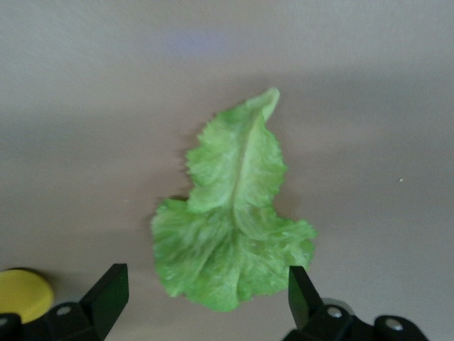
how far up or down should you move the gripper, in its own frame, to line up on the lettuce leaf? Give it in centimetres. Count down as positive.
-2.7
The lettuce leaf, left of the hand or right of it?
right
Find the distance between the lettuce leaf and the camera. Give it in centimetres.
18.5
